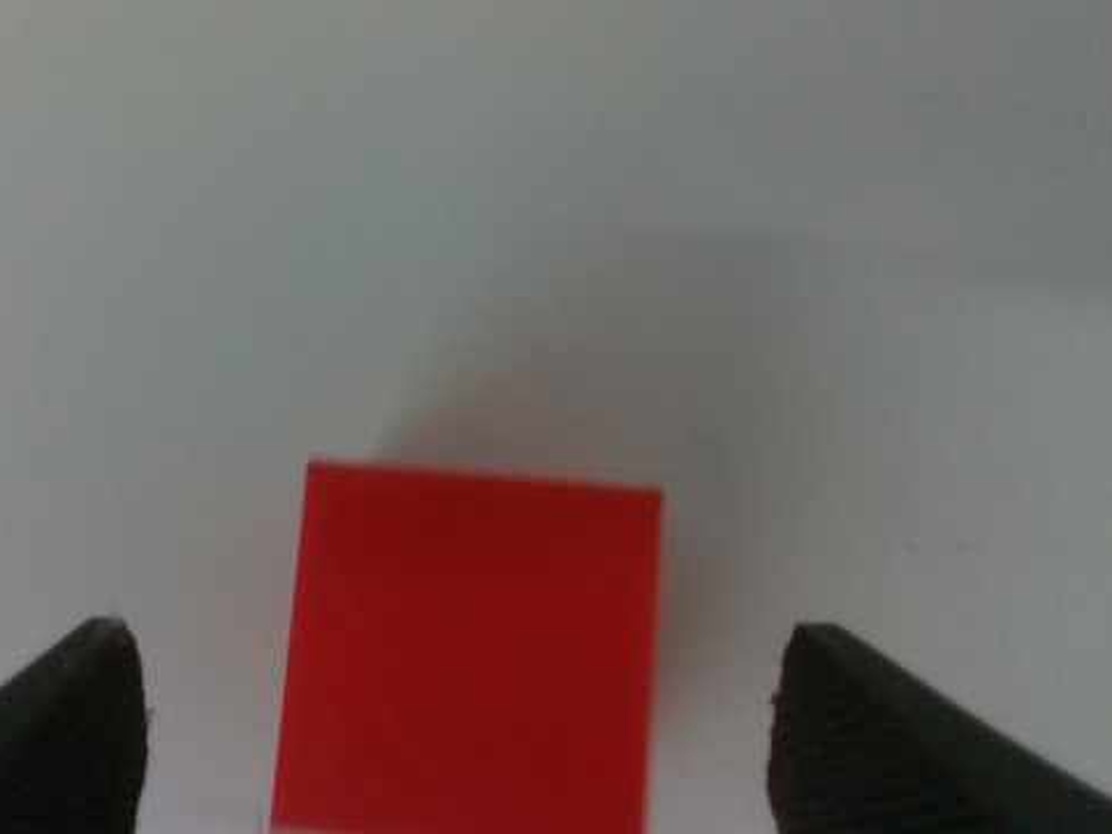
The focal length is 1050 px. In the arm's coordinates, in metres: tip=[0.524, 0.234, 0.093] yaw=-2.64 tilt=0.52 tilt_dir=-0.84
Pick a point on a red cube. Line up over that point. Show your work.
Red cube: at (471, 645)
Going straight down, the gripper lands at: (472, 675)
Error right in the image ≈ -0.001 m
Error up in the image ≈ 0.004 m
Image right, in the arm's axes = (cos(yaw), sin(yaw)) = (cos(-2.64), sin(-2.64)) = (-0.877, -0.481)
Image up, in the arm's axes = (-sin(yaw), cos(yaw)) = (0.481, -0.877)
Move = error right × image right + error up × image up = -0.001 × (-0.877, -0.481) + 0.004 × (0.481, -0.877) = (0.003, -0.003) m
Goal = tip + move = (0.524, 0.234) + (0.003, -0.003) = (0.527, 0.231) m
Distance to move = √(0.003² + (-0.003)²) = 0.004 m
Lined up to begin with (within 0.02 m)? 0.004 < 0.02, so yes
